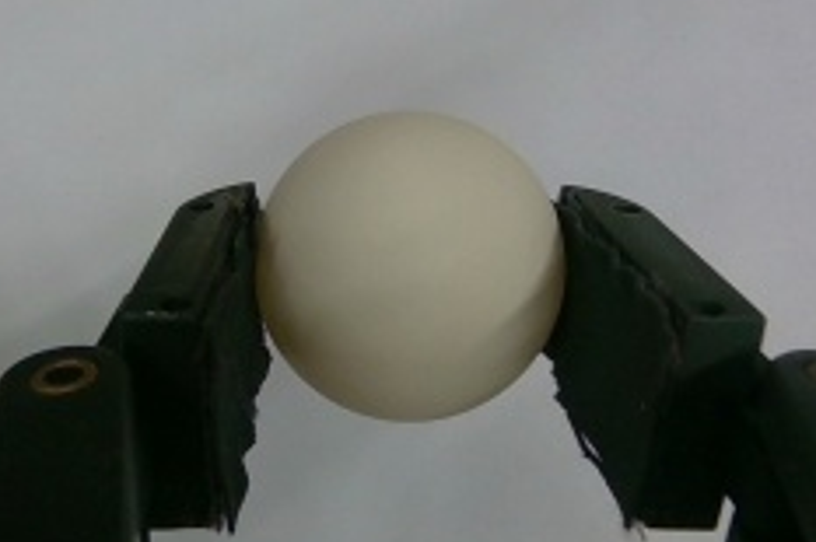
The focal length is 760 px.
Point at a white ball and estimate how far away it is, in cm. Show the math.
Position in the image: (411, 243)
Edge pixels: (257, 265), (562, 265)
Apparent span = 562 − 257 = 305 px
True span ≈ 3.8 cm
Depth = focal length × true span ÷ apparent span = 760 × 3.8 ÷ 305 = 9.5 cm
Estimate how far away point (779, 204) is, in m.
0.216
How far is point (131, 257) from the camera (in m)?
0.217
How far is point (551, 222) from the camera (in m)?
0.096
